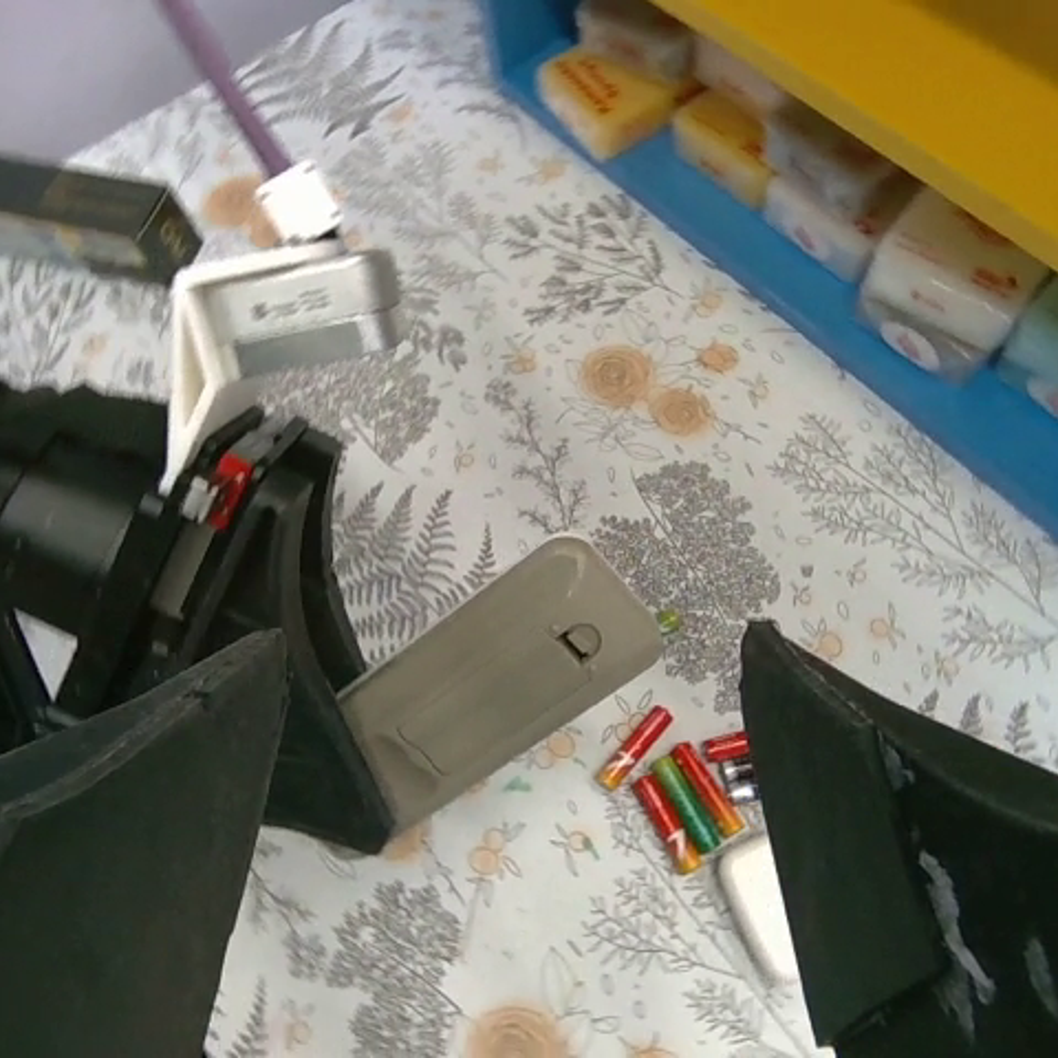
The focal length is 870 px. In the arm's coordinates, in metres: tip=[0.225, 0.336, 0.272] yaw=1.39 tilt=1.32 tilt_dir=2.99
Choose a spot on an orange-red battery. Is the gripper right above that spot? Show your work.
Orange-red battery: pixel (649, 794)
Spot straight below the gripper: (590, 831)
Offset right in the picture ≈ 0.026 m
Offset up in the picture ≈ 0.014 m
Picture right, in the arm's axes = (cos(yaw), sin(yaw)) = (cos(1.39), sin(1.39)) = (0.180, 0.984)
Picture up, in the arm's axes = (-sin(yaw), cos(yaw)) = (-0.984, 0.180)
Move = offset right × picture right + offset up × picture up = 0.026 × (0.180, 0.984) + 0.014 × (-0.984, 0.180) = (-0.009, 0.028) m
New position = tip + move = (0.225, 0.336) + (-0.009, 0.028) = (0.216, 0.364) m
Length of the move = √((-0.009)² + 0.028²) = 0.029 m
Lined up (within 0.02 m)? 0.029 ≥ 0.02, so no
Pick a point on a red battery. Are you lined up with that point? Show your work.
Red battery: pixel (644, 737)
Spot straight below the gripper: (590, 831)
Offset right in the picture ≈ 0.025 m
Offset up in the picture ≈ 0.039 m
Picture right, in the arm's axes = (cos(yaw), sin(yaw)) = (cos(1.39), sin(1.39)) = (0.180, 0.984)
Picture up, in the arm's axes = (-sin(yaw), cos(yaw)) = (-0.984, 0.180)
Move = offset right × picture right + offset up × picture up = 0.025 × (0.180, 0.984) + 0.039 × (-0.984, 0.180) = (-0.034, 0.032) m
New position = tip + move = (0.225, 0.336) + (-0.034, 0.032) = (0.191, 0.368) m
Length of the move = √((-0.034)² + 0.032²) = 0.047 m
Lined up (within 0.02 m)? 0.047 ≥ 0.02, so no
